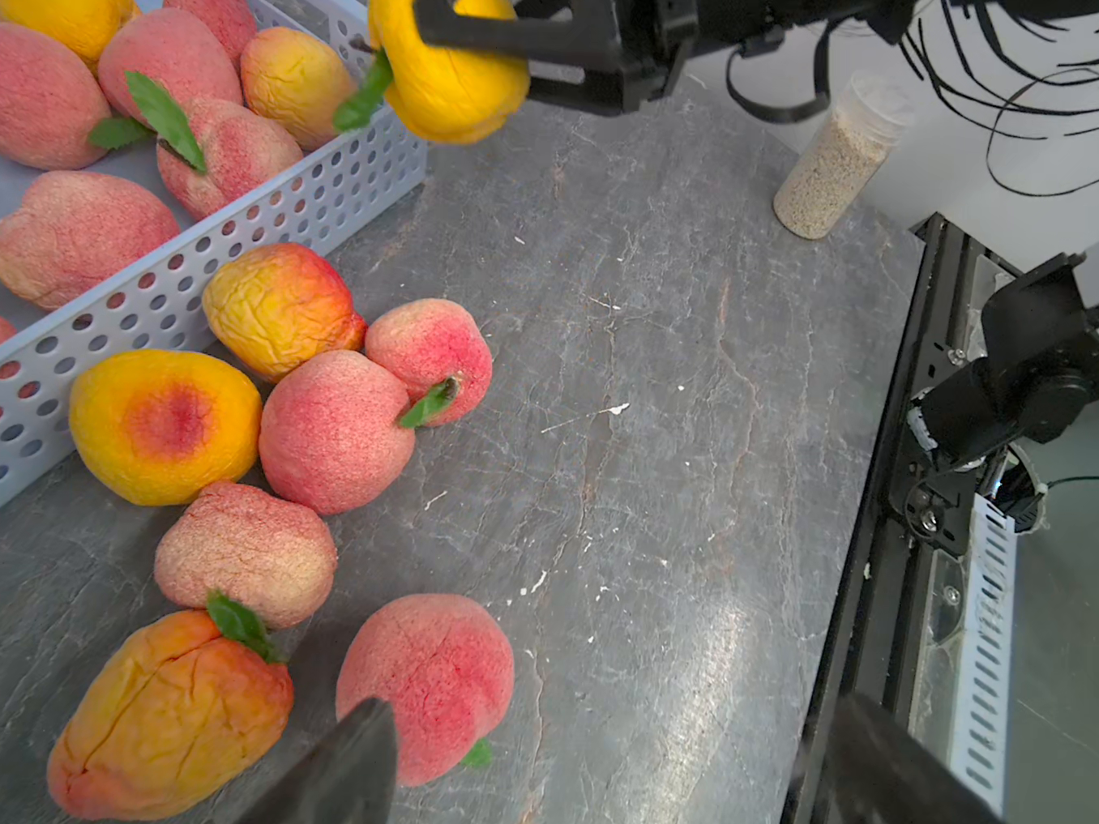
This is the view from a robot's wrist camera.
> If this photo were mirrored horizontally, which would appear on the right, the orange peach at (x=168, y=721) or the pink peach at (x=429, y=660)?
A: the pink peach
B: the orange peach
B
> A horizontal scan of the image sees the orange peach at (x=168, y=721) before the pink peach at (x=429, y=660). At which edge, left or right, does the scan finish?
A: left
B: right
B
